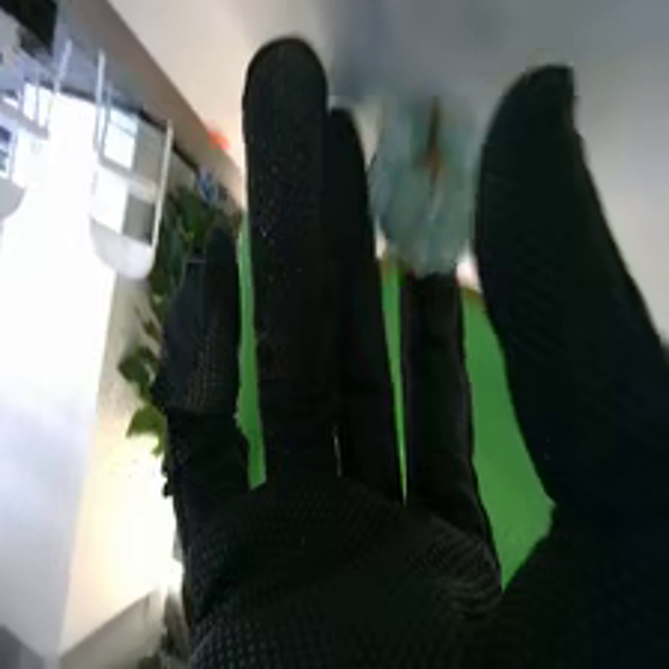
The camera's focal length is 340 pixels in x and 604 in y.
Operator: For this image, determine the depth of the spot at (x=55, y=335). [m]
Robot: 2.540 m
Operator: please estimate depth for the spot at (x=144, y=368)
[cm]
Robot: 279.6 cm
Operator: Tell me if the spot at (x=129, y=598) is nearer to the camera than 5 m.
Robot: yes
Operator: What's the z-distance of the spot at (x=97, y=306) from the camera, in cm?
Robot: 251.6 cm
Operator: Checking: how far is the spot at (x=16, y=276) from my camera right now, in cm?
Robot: 260.1 cm
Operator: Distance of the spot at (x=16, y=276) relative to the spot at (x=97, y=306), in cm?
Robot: 70.4 cm
